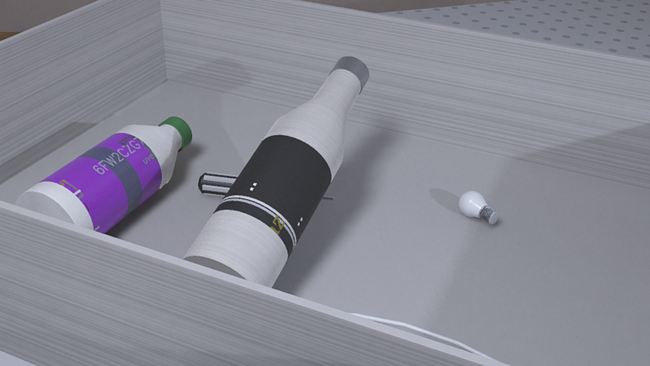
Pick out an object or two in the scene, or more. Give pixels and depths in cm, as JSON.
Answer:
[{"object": "bottle", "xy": [111, 176], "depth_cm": 55.1}, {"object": "bulb", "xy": [477, 207], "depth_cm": 59.3}]

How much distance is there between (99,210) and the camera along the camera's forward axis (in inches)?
21.07

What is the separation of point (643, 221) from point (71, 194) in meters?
0.455

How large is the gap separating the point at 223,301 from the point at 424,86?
0.398 metres

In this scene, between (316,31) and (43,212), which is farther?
(316,31)

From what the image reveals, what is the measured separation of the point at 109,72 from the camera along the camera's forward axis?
72.8 centimetres

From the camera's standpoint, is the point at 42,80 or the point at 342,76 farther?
the point at 42,80

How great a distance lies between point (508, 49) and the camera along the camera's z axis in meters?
0.644

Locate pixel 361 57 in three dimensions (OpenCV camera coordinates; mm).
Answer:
(36, -121, 709)

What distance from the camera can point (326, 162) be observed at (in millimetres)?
526

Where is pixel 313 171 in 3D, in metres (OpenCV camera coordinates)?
(-0.008, -0.008, 0.514)

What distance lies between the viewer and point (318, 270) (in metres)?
0.542

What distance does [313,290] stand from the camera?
52.3 cm

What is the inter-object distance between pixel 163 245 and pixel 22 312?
14.3 cm

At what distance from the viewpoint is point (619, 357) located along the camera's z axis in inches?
18.67

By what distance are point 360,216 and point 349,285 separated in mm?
90

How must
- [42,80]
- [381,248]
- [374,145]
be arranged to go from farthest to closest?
1. [374,145]
2. [42,80]
3. [381,248]

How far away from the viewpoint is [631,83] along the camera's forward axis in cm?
61.4
